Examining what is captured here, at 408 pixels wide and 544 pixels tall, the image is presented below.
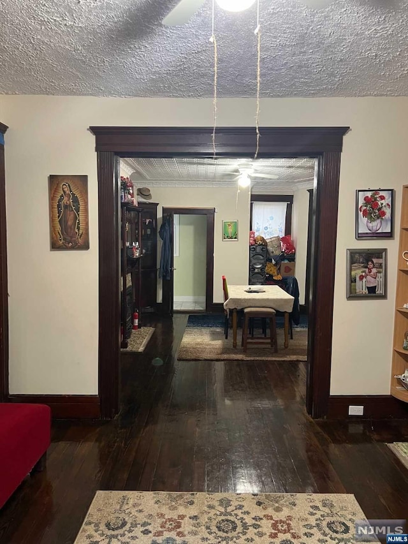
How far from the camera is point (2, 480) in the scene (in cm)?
189

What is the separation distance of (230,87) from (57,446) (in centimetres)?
288

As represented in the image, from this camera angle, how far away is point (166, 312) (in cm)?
706

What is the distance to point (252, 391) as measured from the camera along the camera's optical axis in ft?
12.1

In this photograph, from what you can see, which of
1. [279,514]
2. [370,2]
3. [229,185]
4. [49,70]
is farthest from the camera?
[229,185]

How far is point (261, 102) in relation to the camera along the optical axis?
2918mm

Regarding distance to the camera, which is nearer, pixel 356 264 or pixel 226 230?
pixel 356 264

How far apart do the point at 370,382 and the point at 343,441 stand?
574 millimetres

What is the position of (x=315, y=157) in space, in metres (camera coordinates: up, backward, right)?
(0.92, -2.98, 0.89)

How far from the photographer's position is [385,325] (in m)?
3.05

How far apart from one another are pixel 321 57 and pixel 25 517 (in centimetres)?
310

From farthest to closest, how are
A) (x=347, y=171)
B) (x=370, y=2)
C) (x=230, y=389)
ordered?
(x=230, y=389) → (x=347, y=171) → (x=370, y=2)

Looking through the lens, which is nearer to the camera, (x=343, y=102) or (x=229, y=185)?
(x=343, y=102)

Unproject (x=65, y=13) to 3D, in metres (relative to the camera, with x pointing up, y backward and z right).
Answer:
(1.26, -1.82, -0.67)

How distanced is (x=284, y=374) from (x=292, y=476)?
72.5 inches

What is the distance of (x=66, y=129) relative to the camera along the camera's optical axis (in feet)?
9.58

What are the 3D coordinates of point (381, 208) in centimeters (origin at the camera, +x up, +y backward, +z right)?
(50, -295, 140)

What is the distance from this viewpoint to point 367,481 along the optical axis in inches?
92.0

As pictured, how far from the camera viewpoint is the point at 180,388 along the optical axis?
3.76 m

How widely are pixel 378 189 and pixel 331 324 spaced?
113 cm

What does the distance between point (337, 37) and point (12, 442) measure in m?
2.80

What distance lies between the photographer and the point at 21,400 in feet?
10.0

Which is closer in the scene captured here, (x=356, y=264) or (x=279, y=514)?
(x=279, y=514)
